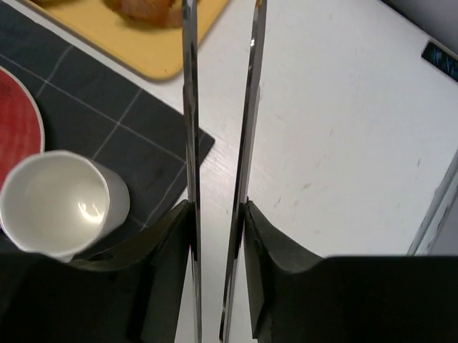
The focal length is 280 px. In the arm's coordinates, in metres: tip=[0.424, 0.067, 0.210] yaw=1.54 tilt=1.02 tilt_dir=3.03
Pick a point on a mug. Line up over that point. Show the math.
Mug: at (62, 201)
Where the gripper would land: (203, 209)
Offset right in the picture ≈ -0.134 m
Offset up in the picture ≈ 0.005 m
Picture right, in the arm's axes = (cos(yaw), sin(yaw)) = (cos(1.54), sin(1.54)) = (0.031, 1.000)
Picture up, in the arm's axes = (-sin(yaw), cos(yaw)) = (-1.000, 0.031)
Move = offset right × picture right + offset up × picture up = -0.134 × (0.031, 1.000) + 0.005 × (-1.000, 0.031) = (-0.009, -0.134) m
New position = tip + move = (0.424, 0.067) + (-0.009, -0.134) = (0.415, -0.067) m
Distance to move = √((-0.009)² + (-0.134)²) = 0.134 m
Lined up already (within 0.02 m)? 0.134 ≥ 0.02, so no
